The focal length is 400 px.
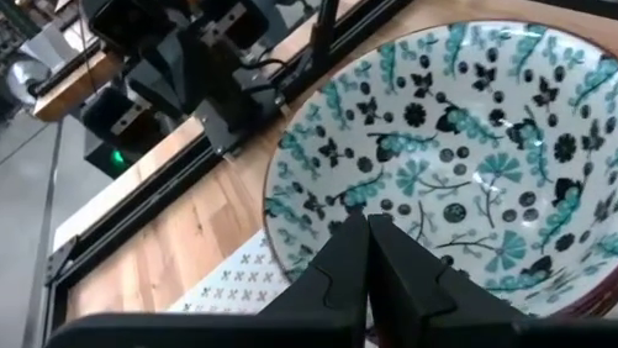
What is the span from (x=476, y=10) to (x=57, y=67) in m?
1.659

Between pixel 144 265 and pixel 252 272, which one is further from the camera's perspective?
pixel 144 265

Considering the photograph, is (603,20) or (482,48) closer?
(482,48)

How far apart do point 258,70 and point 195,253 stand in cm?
29.4

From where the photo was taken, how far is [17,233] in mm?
3020

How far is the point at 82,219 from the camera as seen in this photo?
706 mm

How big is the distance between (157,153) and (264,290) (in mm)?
543

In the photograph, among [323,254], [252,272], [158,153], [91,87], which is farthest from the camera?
[91,87]

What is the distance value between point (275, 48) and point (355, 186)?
578mm

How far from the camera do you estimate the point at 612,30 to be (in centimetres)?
36.9

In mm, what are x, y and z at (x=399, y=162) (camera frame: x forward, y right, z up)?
(182, 42, 5)

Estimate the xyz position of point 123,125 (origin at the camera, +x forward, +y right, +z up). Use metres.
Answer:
(0.392, -0.176, 0.047)

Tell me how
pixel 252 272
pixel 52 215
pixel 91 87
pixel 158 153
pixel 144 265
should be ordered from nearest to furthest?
pixel 252 272 → pixel 144 265 → pixel 158 153 → pixel 91 87 → pixel 52 215

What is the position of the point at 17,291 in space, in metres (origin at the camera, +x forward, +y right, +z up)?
(2.536, -1.757, -0.713)

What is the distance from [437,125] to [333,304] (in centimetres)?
13.5

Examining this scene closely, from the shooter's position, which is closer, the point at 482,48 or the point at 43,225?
the point at 482,48

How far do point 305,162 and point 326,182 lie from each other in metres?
0.013

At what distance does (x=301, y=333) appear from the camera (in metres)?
0.035

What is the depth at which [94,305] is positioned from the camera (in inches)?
21.68

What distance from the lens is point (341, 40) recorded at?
1.919ft

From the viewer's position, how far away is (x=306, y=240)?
0.149 m

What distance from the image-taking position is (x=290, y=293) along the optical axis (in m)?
0.065

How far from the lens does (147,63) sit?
14.10 inches
